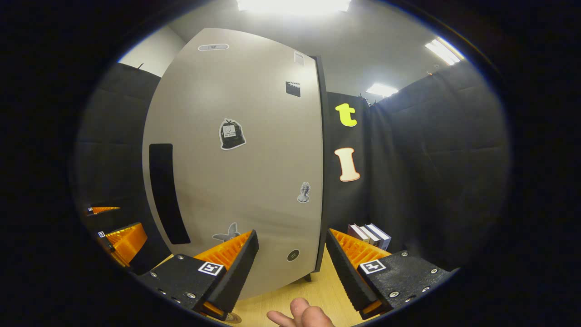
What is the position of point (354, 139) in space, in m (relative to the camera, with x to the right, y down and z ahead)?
(0.577, -0.282, 1.223)

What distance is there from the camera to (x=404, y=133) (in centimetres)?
84.9

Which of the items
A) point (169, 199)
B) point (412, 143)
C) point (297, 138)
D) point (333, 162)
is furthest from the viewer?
point (333, 162)

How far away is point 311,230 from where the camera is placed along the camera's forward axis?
0.345 m

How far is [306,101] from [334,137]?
3.179 ft

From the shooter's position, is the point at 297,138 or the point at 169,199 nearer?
the point at 169,199

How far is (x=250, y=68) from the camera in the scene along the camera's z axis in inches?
8.01

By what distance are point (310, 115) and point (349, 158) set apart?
0.957 metres

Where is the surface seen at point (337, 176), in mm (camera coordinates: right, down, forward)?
(370, 90, 1108)

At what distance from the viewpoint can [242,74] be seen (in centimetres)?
19.5

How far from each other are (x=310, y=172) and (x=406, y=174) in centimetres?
95.1

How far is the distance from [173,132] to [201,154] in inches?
2.18

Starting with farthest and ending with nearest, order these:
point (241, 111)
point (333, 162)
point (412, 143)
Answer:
point (333, 162), point (412, 143), point (241, 111)

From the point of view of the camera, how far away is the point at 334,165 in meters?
1.134

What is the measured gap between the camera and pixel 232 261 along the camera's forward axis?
0.281 feet

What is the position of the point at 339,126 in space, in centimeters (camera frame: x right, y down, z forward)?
(45.0, -43.0, 125.0)

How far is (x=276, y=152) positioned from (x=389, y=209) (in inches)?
43.28

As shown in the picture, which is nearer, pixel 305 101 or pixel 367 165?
pixel 305 101

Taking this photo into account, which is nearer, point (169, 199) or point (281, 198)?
point (169, 199)

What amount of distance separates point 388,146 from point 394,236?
0.843 metres

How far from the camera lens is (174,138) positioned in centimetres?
14.2

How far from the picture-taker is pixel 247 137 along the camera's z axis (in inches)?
8.65

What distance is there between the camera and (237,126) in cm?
20.5
